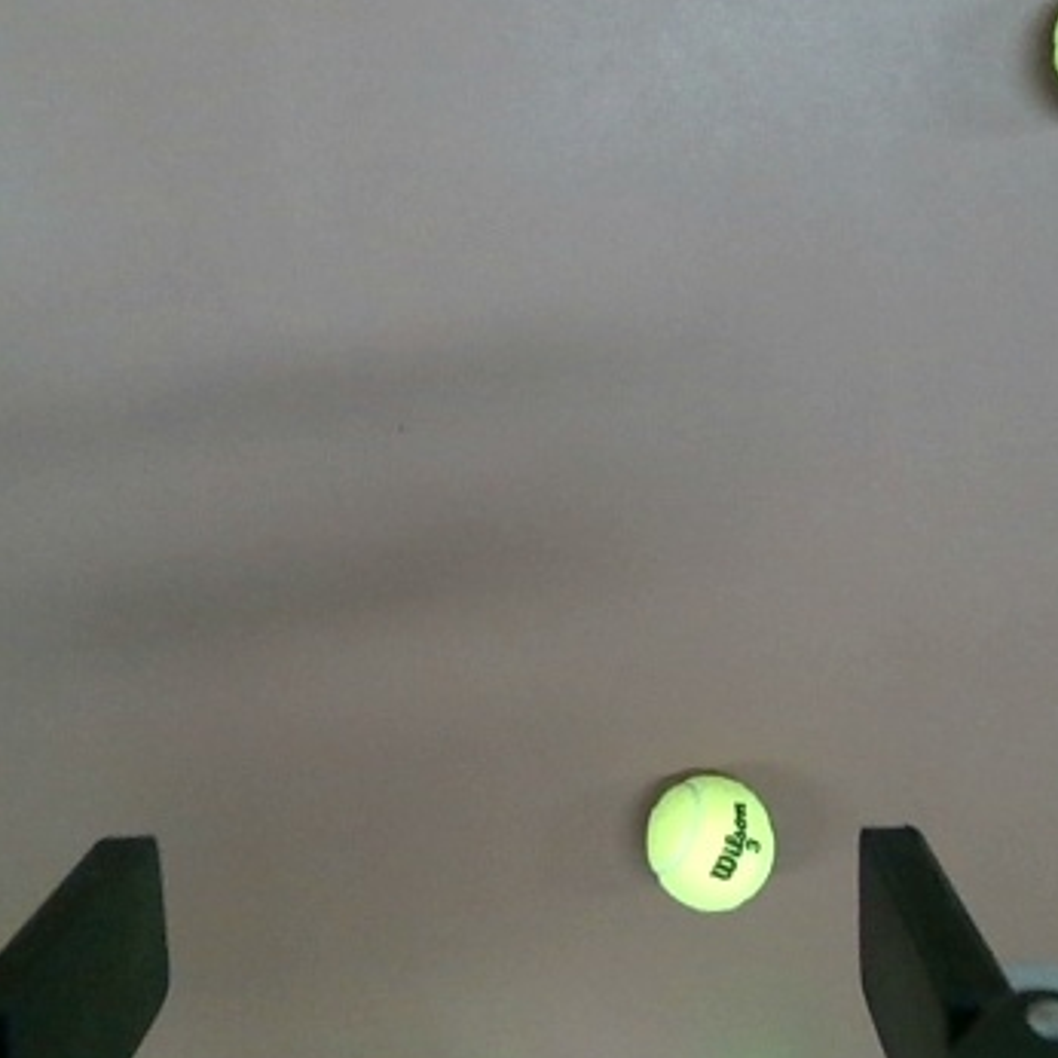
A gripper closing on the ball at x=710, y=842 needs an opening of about 6.8 cm.
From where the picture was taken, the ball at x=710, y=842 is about 61.2 cm away.
